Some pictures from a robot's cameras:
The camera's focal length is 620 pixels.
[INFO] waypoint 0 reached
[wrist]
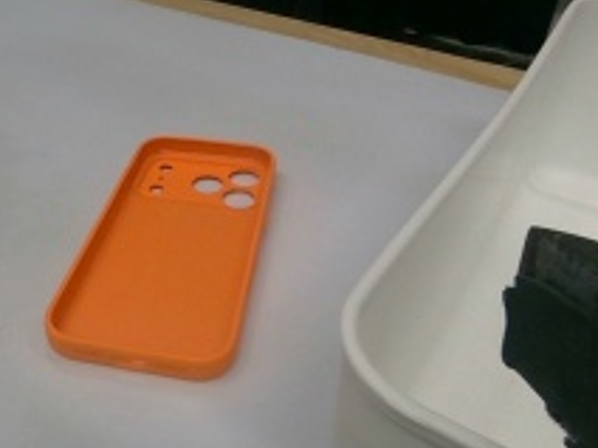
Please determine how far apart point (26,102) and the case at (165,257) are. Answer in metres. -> 0.193 meters.
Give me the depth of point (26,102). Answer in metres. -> 0.386 meters.
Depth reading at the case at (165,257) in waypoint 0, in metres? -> 0.271 meters.
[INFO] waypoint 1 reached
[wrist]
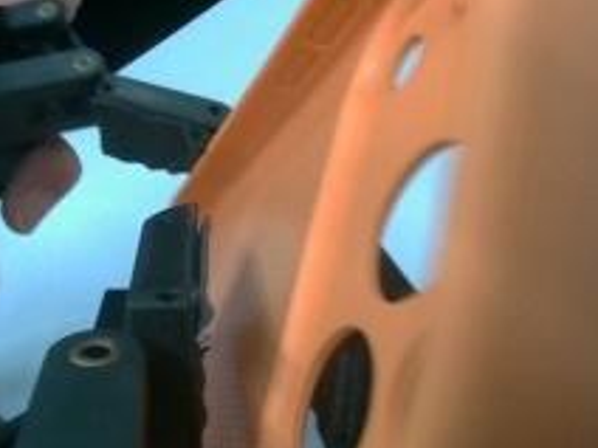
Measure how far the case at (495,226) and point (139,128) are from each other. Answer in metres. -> 0.115 meters.
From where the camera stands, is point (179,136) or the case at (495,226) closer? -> The case at (495,226).
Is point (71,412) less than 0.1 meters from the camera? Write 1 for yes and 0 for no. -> 1
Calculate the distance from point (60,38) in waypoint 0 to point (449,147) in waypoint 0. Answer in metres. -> 0.322 meters.
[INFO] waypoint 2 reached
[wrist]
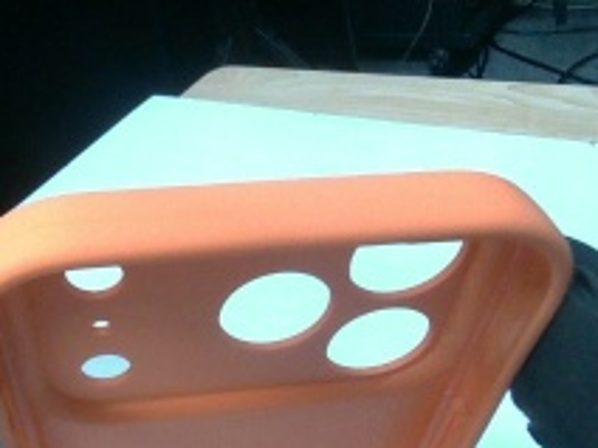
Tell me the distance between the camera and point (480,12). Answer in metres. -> 1.718 meters.
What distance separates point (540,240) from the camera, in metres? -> 0.075 meters.
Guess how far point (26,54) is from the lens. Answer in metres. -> 1.109 meters.
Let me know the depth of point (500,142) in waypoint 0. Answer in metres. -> 0.210 meters.
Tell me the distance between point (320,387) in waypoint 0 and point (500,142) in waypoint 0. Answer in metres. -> 0.103 meters.
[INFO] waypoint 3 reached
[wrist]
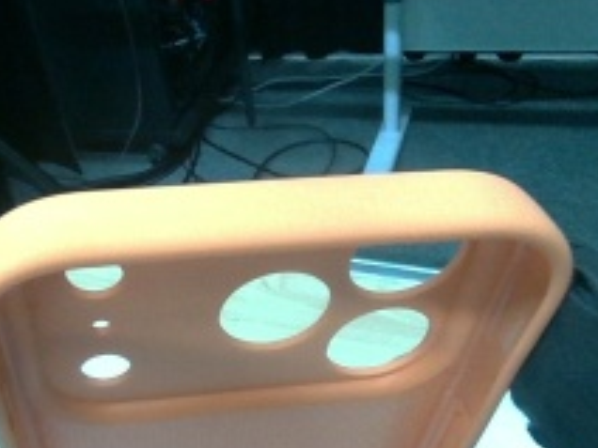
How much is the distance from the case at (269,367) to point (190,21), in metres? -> 1.837 meters.
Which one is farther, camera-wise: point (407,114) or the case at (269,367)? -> Point (407,114).
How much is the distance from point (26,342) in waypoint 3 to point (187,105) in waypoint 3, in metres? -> 1.754 meters.
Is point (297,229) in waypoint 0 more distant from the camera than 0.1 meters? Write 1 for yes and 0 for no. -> 1
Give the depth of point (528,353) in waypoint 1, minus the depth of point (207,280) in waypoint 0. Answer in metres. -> -0.213 meters.
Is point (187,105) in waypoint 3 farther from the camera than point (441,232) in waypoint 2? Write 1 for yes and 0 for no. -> 1
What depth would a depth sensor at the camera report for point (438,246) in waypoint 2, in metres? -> 0.366 meters.
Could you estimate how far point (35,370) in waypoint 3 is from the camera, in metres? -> 0.077 meters.
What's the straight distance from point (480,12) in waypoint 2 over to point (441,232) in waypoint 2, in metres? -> 1.796 meters.
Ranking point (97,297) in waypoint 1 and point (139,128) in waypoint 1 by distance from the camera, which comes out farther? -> Point (97,297) in waypoint 1.
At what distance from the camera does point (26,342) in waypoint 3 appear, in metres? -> 0.074 meters.
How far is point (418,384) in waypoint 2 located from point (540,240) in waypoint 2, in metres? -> 0.030 meters.
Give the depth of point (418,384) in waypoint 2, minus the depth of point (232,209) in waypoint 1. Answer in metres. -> -0.054 meters.
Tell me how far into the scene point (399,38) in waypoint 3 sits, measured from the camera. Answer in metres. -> 1.584 meters.
